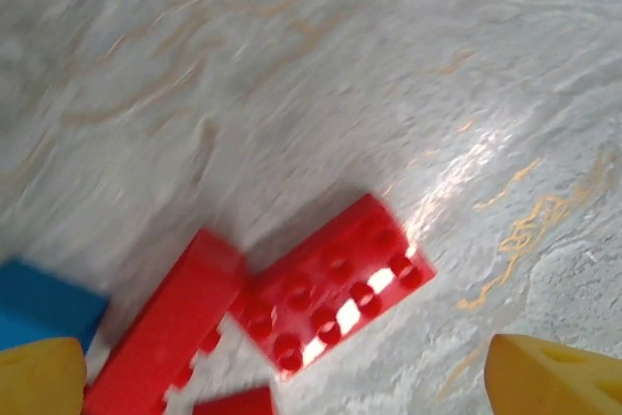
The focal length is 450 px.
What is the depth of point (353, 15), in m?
0.148
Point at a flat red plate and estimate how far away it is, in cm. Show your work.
Position in the image: (334, 285)
Edge pixels: (255, 343), (403, 233)
Size in pixels = sqrt((403 - 255)**2 + (343 - 233)**2) = 184 px
Physical size ~ 6.1 cm
Depth = focal length * physical size / size in pixels = 450 * 6.1 / 184 = 14.9 cm
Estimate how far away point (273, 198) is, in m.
0.161
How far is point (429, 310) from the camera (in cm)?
17.1
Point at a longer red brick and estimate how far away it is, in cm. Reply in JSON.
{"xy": [162, 341], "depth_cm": 13.7}
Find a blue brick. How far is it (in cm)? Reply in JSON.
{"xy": [7, 313], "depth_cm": 13.5}
